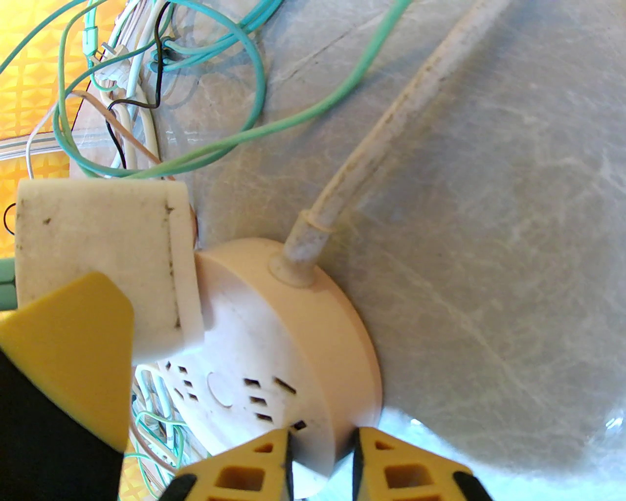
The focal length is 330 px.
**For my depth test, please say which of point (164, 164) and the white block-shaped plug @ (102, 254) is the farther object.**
point (164, 164)

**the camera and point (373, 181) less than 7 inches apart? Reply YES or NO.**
YES

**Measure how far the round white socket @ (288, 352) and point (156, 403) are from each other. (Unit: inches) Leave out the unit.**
10.3

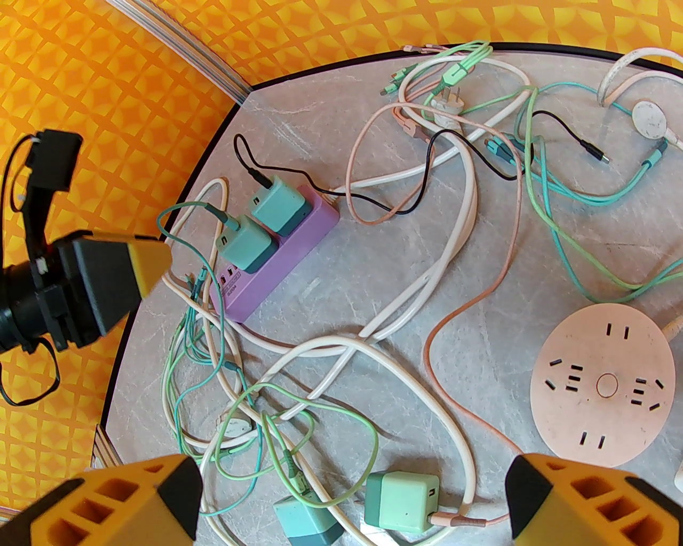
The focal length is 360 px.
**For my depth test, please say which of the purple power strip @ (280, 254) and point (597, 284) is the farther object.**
purple power strip @ (280, 254)

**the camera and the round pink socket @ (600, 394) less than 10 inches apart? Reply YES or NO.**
YES

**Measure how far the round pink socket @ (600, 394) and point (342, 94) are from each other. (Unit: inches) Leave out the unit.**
17.6

